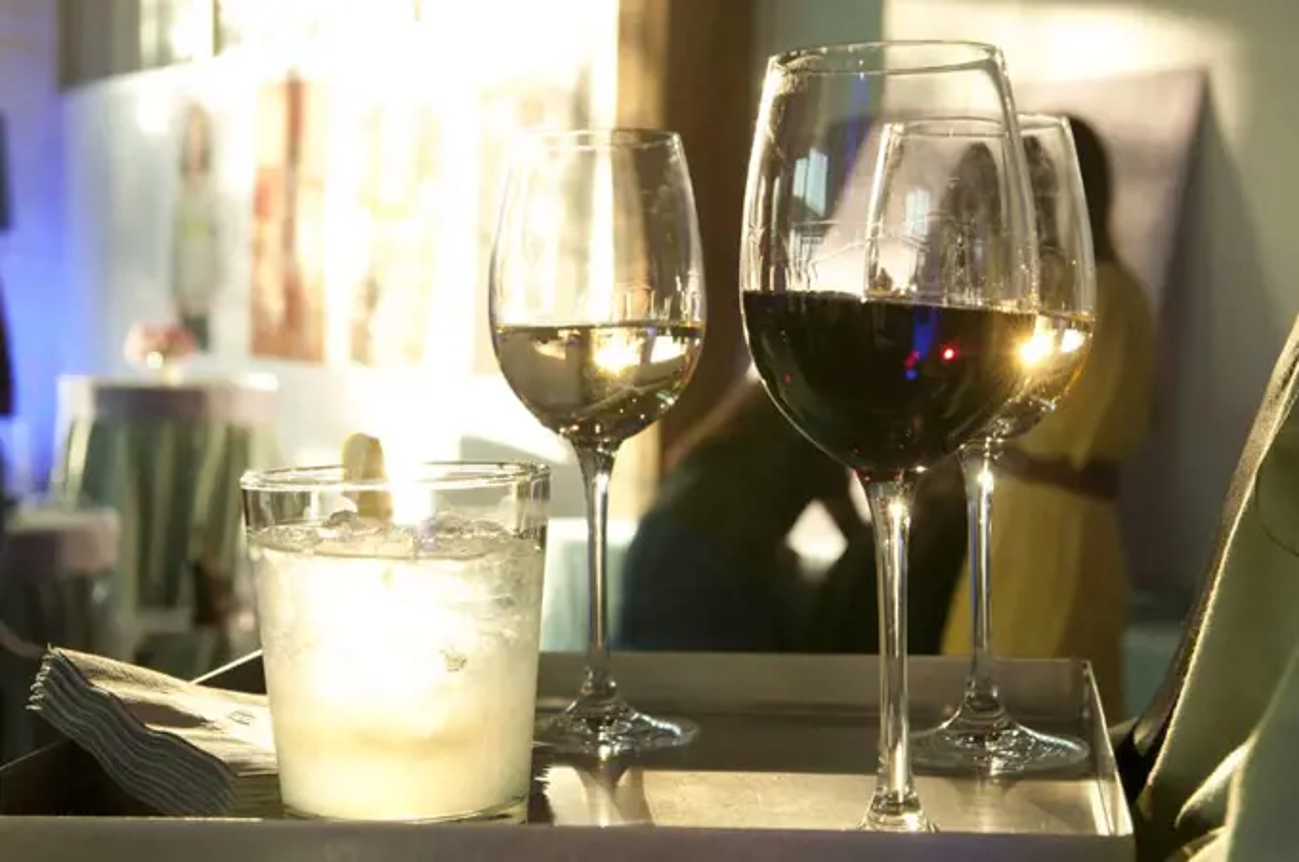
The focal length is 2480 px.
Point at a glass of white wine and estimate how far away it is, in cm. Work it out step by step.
Location: (996, 442)
Edges: (990, 775), (1053, 115)
Size in the image = √((1053 − 990)² + (775 − 115)²) = 663 px
Physical size ≈ 22.5 cm
Depth = focal length × physical size / size in the image = 2480 × 22.5 / 663 = 84.2 cm
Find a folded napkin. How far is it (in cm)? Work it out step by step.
Location: (163, 734)
Edges: (37, 677), (277, 788)
Size in the image = √((277 − 37)² + (788 − 677)²) = 264 px
Physical size ≈ 7.7 cm
Depth = focal length × physical size / size in the image = 2480 × 7.7 / 264 = 72.3 cm
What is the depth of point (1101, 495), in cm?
100.9
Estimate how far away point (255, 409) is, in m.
1.21
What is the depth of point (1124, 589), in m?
1.01
